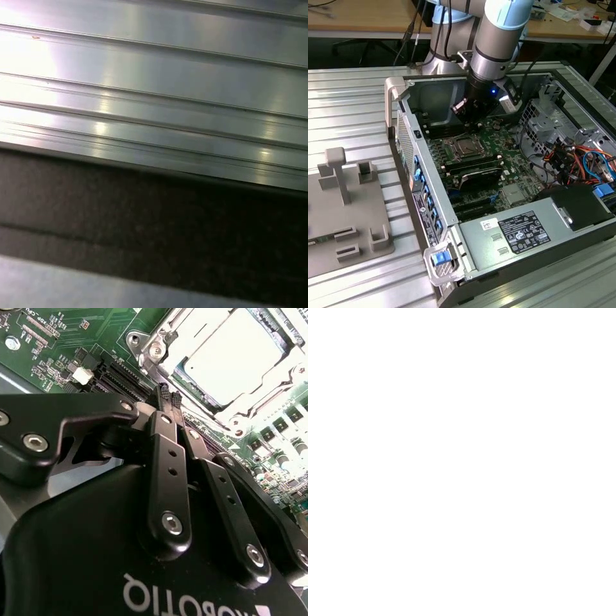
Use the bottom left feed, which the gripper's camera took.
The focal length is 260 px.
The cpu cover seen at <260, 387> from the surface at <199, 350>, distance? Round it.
4 centimetres
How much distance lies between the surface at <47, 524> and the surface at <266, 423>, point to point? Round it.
16 centimetres
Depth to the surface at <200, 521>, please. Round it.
9 centimetres
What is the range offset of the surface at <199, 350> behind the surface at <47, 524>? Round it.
8 centimetres
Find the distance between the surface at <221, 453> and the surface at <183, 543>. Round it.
8 centimetres
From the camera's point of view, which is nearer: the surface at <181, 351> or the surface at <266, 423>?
the surface at <181, 351>
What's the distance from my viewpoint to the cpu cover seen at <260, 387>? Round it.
15 centimetres
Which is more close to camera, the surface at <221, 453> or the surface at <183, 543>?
the surface at <183, 543>
